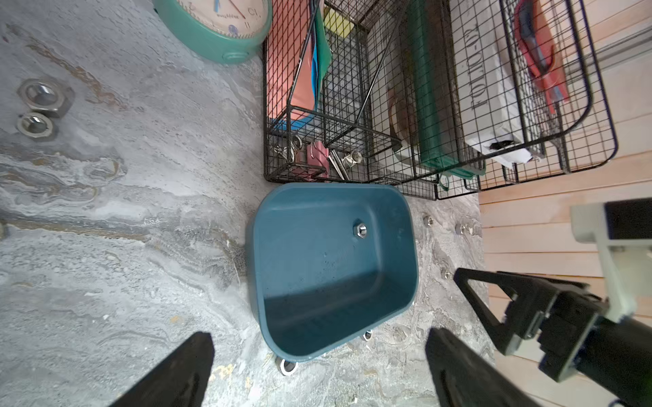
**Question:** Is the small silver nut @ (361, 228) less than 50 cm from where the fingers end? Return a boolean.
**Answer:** true

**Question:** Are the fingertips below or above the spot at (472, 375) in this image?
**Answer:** above

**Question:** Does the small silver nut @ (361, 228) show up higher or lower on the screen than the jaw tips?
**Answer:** higher

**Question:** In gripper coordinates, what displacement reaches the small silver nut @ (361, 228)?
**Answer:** 6.4 cm right / 9.8 cm down / 24.0 cm forward

